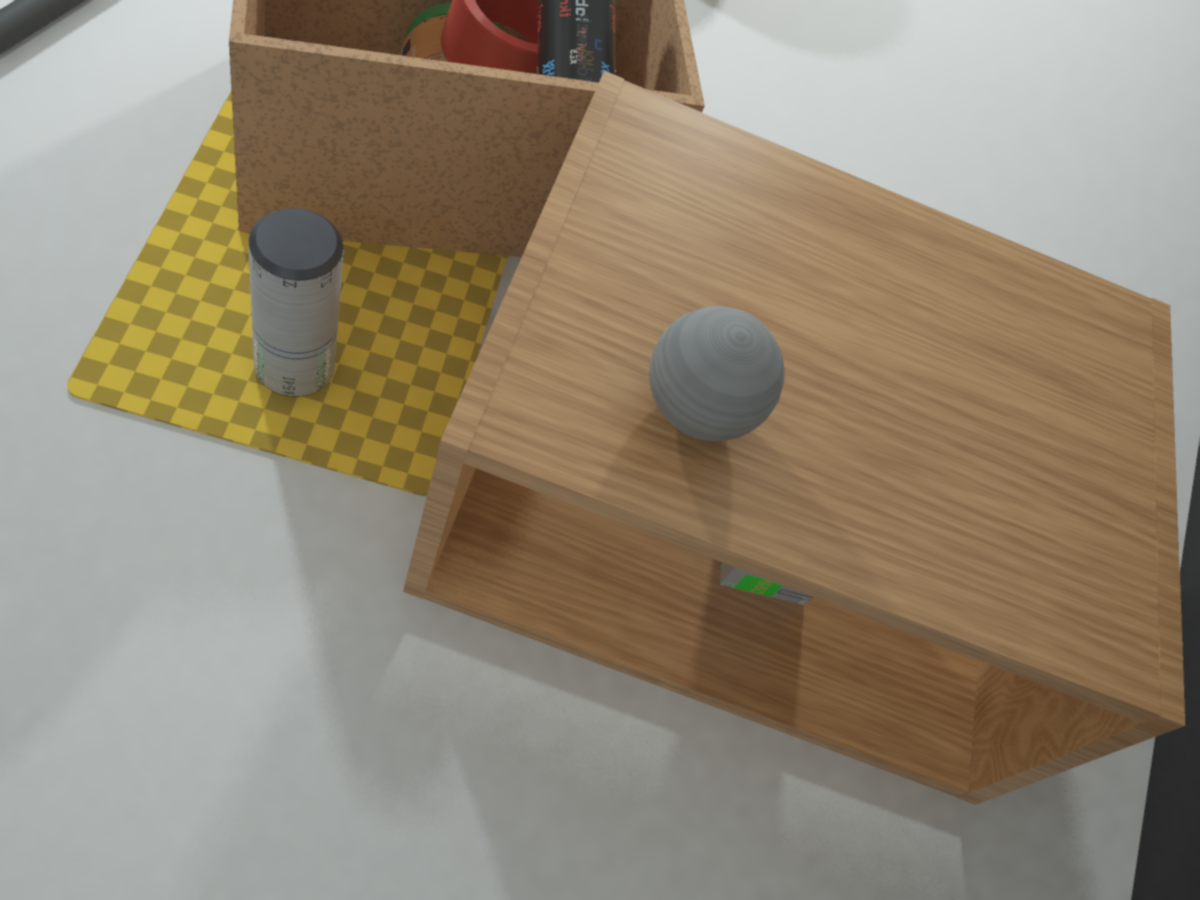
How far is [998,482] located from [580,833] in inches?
12.30

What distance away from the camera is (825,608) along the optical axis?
722 millimetres

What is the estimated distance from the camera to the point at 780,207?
0.65 meters

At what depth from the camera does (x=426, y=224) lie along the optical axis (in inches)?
30.64

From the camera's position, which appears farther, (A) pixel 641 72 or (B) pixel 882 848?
(A) pixel 641 72

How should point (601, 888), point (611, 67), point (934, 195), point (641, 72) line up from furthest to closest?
point (934, 195)
point (641, 72)
point (611, 67)
point (601, 888)

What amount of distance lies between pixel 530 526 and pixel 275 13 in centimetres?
46.6

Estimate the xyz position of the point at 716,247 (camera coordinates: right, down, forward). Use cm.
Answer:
(6.8, -11.8, 61.4)

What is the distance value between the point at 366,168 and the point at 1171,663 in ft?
1.89

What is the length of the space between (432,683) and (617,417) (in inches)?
8.65

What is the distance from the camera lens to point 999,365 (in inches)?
24.62

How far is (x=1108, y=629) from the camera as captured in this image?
1.805ft

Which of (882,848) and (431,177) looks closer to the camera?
(882,848)

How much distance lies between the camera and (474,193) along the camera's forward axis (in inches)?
29.71

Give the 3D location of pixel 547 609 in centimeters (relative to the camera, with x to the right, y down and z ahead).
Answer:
(-3.3, 10.1, 67.1)

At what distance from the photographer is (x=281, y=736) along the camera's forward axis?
0.60 m

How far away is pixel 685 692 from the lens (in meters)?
0.68
